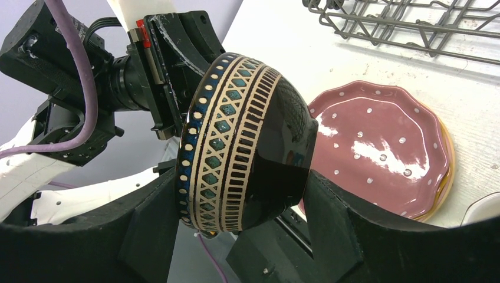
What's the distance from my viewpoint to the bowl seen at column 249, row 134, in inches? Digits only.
4
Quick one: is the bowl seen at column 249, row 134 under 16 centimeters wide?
Yes.
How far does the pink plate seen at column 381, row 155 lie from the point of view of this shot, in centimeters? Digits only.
32
